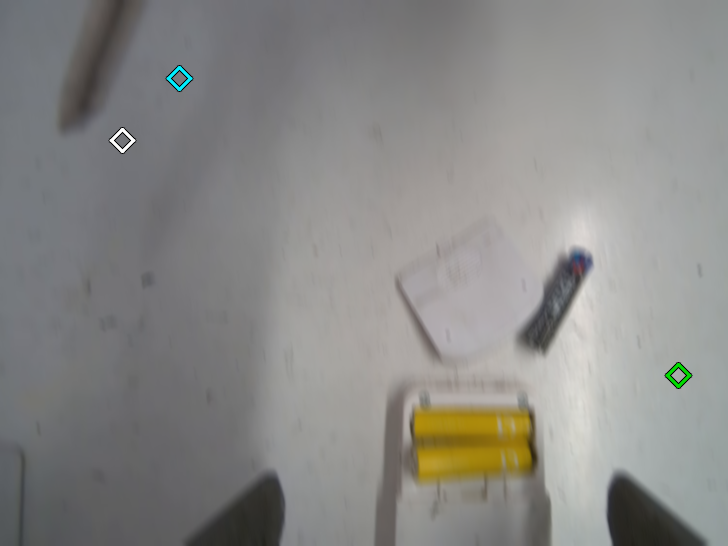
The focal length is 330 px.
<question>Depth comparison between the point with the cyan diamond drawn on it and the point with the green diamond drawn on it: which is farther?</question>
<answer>The point with the cyan diamond drawn on it.</answer>
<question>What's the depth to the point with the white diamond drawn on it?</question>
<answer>Around 16.8 cm.</answer>
